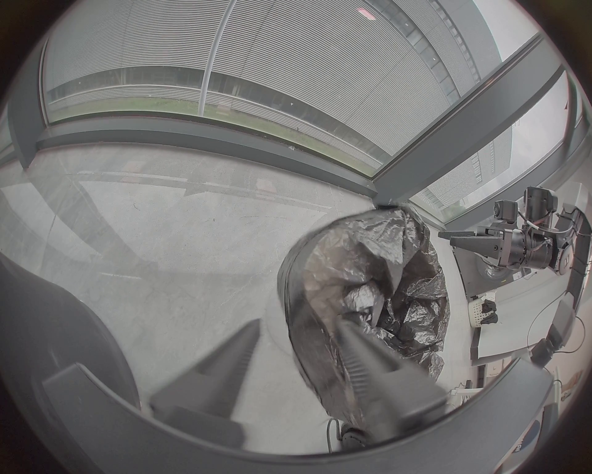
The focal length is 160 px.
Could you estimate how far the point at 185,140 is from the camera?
326 mm

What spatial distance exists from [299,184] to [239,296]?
0.372 metres

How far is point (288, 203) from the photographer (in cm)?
43.9

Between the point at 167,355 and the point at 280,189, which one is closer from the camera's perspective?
the point at 167,355

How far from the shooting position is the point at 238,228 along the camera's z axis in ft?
1.114

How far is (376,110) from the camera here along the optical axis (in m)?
0.396

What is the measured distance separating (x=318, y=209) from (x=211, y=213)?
303mm

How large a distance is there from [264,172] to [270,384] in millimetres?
514

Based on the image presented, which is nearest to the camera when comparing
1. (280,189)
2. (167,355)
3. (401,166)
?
(167,355)

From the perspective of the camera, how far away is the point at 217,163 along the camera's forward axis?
37.8 centimetres

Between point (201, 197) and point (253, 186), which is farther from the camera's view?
point (253, 186)

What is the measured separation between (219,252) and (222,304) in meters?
0.101

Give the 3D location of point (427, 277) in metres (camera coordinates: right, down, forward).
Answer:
(0.202, 0.061, 0.200)

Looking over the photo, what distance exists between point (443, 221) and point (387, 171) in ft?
4.398

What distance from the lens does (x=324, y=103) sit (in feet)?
1.242

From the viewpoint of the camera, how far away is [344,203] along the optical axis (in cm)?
57.7

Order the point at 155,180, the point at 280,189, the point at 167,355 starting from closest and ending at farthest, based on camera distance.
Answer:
the point at 167,355
the point at 155,180
the point at 280,189

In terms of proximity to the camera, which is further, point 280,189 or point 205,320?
point 280,189

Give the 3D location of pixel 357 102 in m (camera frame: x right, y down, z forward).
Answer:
(0.187, -0.409, 0.374)

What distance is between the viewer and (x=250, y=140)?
408 mm

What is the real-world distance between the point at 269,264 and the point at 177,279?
7.35 inches

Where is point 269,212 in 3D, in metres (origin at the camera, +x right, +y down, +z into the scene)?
(-0.065, -0.065, 0.399)

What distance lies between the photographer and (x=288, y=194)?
1.488ft
